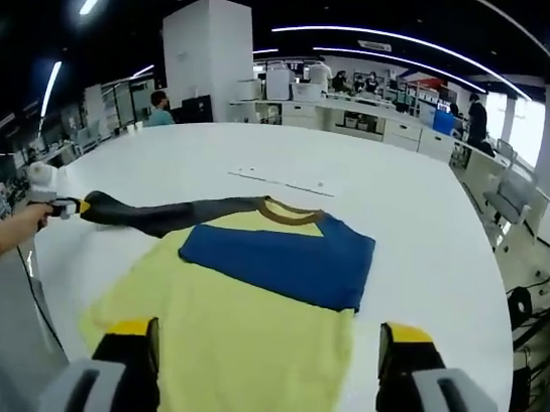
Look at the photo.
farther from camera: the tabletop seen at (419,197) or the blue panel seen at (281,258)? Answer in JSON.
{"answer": "tabletop"}

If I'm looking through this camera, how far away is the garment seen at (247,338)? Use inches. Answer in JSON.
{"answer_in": 8.3}

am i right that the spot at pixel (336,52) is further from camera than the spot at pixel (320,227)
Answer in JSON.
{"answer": true}

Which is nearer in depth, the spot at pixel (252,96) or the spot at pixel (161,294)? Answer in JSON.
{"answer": "spot at pixel (161,294)"}

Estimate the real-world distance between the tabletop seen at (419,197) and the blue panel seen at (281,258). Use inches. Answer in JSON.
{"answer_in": 17.1}

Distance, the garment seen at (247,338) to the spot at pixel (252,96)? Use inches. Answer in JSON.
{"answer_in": 103.3}

